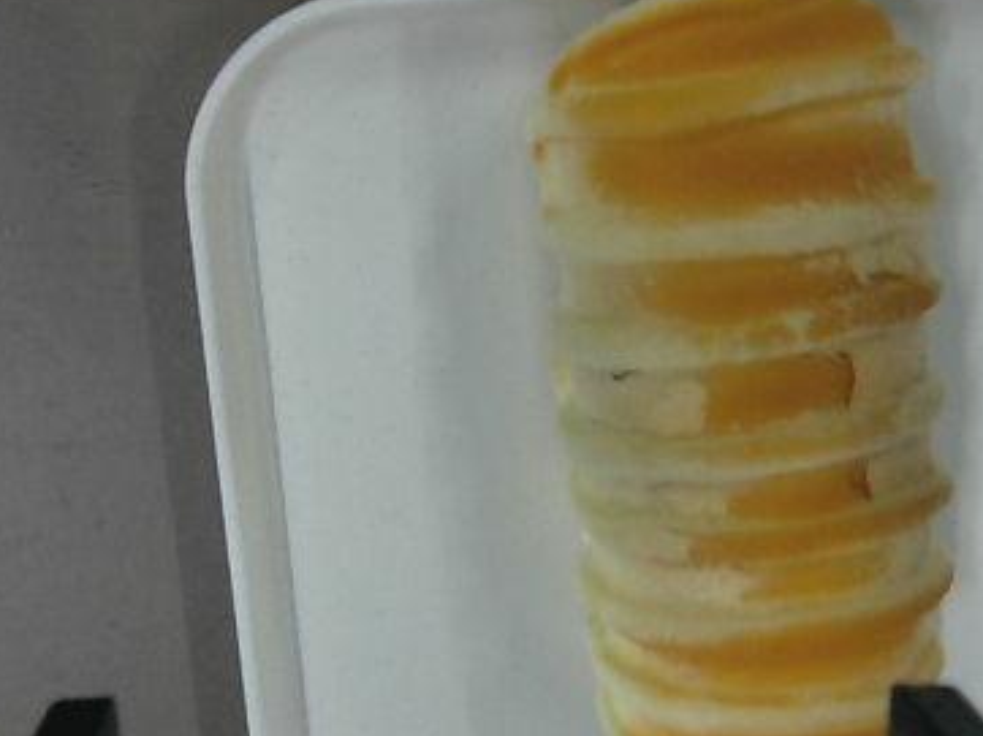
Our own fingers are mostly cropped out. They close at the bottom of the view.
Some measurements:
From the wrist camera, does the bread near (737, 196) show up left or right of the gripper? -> right
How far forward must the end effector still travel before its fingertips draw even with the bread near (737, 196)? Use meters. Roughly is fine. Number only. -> 0.05
